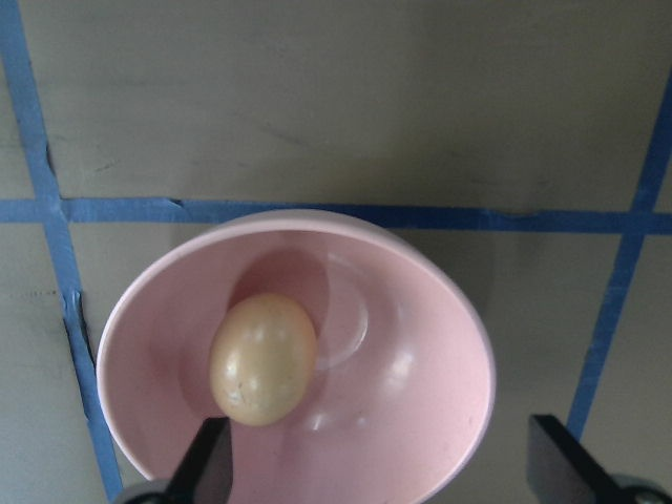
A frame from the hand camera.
farther target (the spot at pixel column 478, row 279, the spot at pixel column 124, row 397): The spot at pixel column 478, row 279.
